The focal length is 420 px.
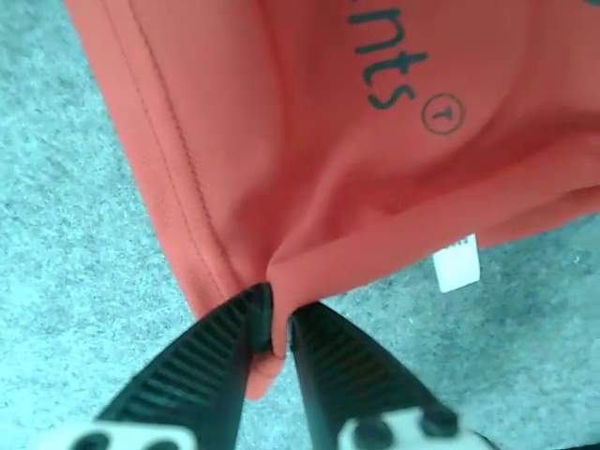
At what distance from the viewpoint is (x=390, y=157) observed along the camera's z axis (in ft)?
0.482

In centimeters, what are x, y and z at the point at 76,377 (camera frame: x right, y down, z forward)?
(-10.6, 7.2, 20.3)

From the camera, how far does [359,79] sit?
0.450 feet

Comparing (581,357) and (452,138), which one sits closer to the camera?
(452,138)

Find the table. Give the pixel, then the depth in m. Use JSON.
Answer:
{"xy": [76, 235], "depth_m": 0.165}

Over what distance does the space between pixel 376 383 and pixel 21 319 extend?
0.166 m

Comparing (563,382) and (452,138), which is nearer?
(452,138)

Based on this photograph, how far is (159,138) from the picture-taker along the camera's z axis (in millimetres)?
139

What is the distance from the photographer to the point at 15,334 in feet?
0.614

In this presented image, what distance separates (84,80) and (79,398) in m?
0.158

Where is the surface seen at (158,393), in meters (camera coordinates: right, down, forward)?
(-0.029, 0.034, 0.087)

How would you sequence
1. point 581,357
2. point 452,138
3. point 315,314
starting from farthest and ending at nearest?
point 581,357
point 452,138
point 315,314

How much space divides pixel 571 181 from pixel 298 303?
10.7 cm

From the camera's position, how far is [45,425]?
22.0 cm

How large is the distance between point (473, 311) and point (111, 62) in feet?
0.596

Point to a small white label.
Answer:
(457, 263)

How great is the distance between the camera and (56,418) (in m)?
0.218

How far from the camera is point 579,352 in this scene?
223 millimetres

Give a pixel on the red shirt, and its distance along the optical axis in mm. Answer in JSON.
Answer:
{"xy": [356, 159], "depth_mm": 146}

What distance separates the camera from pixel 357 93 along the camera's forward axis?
0.456 ft
